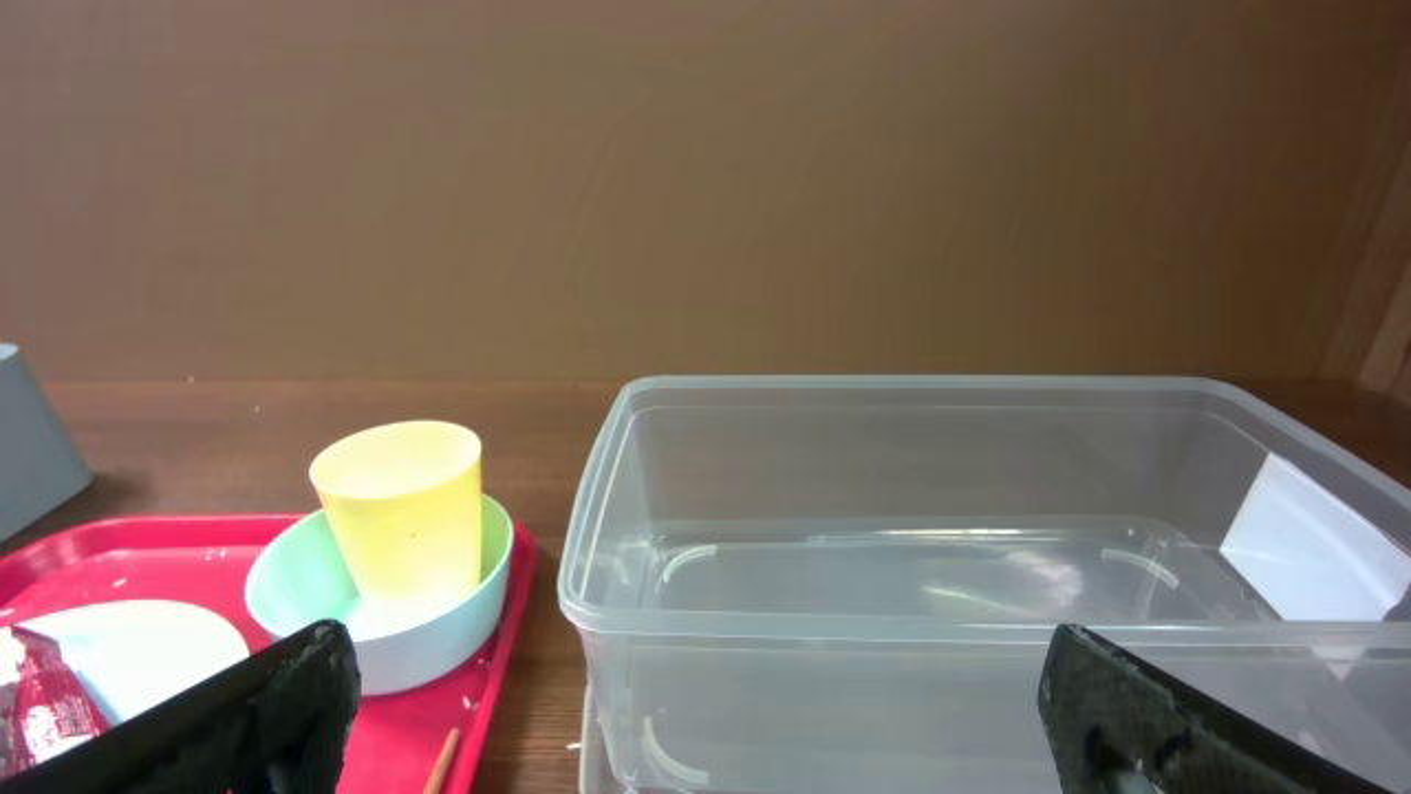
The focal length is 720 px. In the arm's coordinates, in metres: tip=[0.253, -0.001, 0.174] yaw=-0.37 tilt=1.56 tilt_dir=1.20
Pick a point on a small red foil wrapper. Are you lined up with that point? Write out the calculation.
Small red foil wrapper: pixel (51, 717)
Where the gripper would land if it went straight down: below the picture
Gap right in the picture ≈ -0.255 m
Gap up in the picture ≈ 0.125 m
Picture right, in the arm's axes = (cos(yaw), sin(yaw)) = (cos(-0.37), sin(-0.37)) = (0.932, -0.362)
Picture up, in the arm's axes = (-sin(yaw), cos(yaw)) = (0.362, 0.932)
Move = gap right × picture right + gap up × picture up = -0.255 × (0.932, -0.362) + 0.125 × (0.362, 0.932) = (-0.192, 0.209) m
Target = tip + move = (0.253, -0.001) + (-0.192, 0.209) = (0.061, 0.208) m
Length of the move = √((-0.192)² + 0.209²) = 0.284 m
Lined up (within 0.02 m)? 0.284 ≥ 0.02, so no
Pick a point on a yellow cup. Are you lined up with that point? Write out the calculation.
Yellow cup: pixel (393, 475)
Where the gripper would land if it went straight down: below the picture
Gap right in the picture ≈ -0.145 m
Gap up in the picture ≈ 0.215 m
Picture right, in the arm's axes = (cos(yaw), sin(yaw)) = (cos(-0.37), sin(-0.37)) = (0.932, -0.362)
Picture up, in the arm's axes = (-sin(yaw), cos(yaw)) = (0.362, 0.932)
Move = gap right × picture right + gap up × picture up = -0.145 × (0.932, -0.362) + 0.215 × (0.362, 0.932) = (-0.057, 0.253) m
Target = tip + move = (0.253, -0.001) + (-0.057, 0.253) = (0.196, 0.252) m
Length of the move = √((-0.057)² + 0.253²) = 0.259 m
Lined up (within 0.02 m)? 0.259 ≥ 0.02, so no
